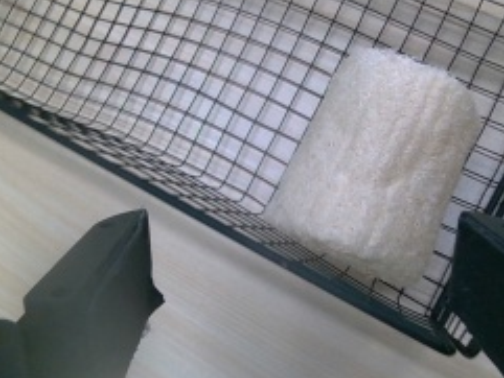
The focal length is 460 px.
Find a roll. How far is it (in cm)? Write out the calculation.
Pixel: (379, 180)
Edge pixels: (333, 262), (433, 67)
Apparent size = sqrt((433 - 333)**2 + (262 - 67)**2) = 219 px
Actual size ~ 7.8 cm
Distance from the camera = focal length * actual size / apparent size = 460 * 7.8 / 219 = 16.4 cm
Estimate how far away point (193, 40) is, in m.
0.259
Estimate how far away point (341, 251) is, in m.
0.156
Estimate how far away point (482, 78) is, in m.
0.211
